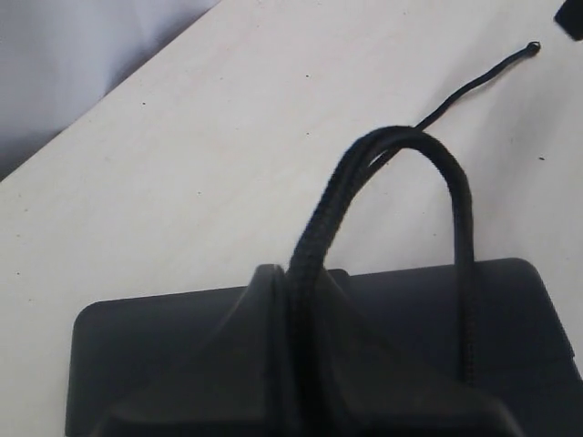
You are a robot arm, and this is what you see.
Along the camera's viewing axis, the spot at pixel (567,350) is 244 millimetres out.
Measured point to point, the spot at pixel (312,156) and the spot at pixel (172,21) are 192 millimetres apart.
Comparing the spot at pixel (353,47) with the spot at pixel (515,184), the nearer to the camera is the spot at pixel (515,184).
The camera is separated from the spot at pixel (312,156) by 369 millimetres.
